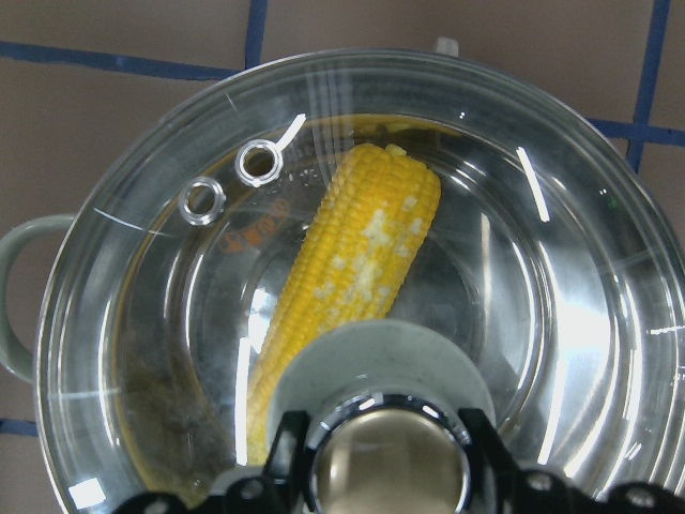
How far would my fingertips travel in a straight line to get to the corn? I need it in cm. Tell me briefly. Close to 8.8 centimetres.
